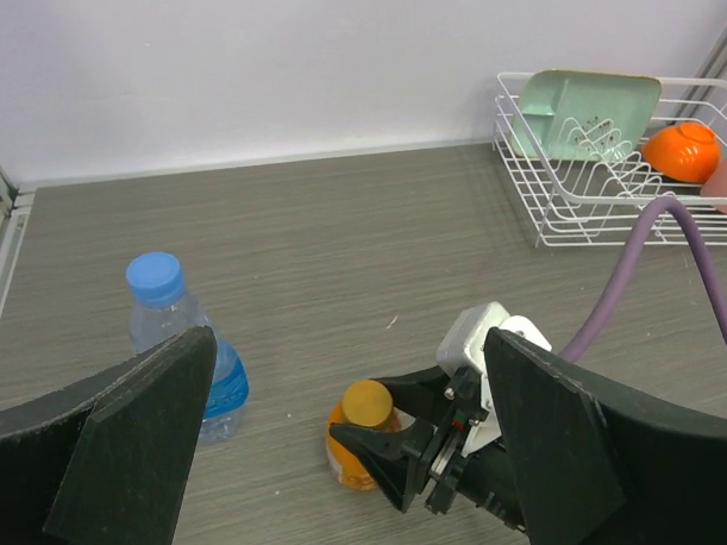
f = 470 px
camera-to-point at <308, 499> distance: 40.7cm
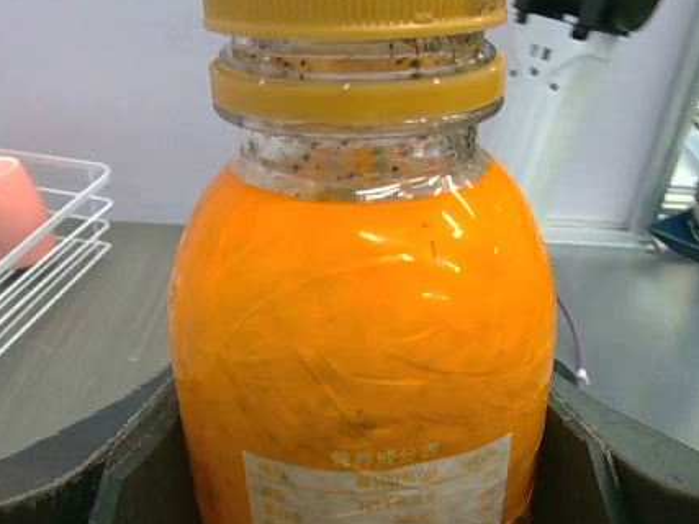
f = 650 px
camera-to-point at <228, 59> distance: 8.5cm
